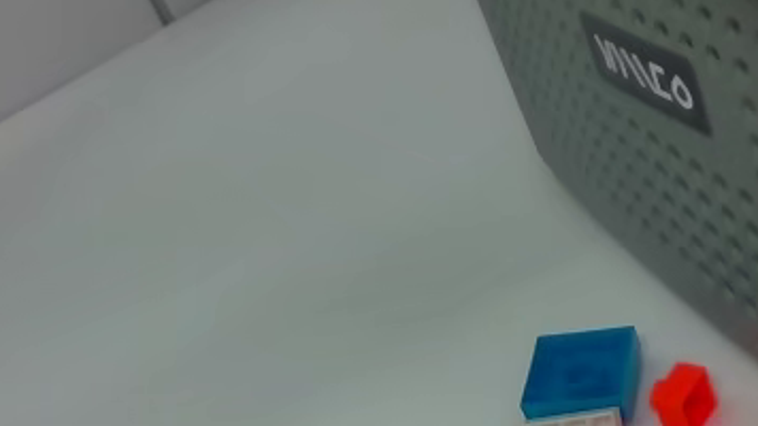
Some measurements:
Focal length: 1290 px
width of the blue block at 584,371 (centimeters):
3.3
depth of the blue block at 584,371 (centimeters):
39.6
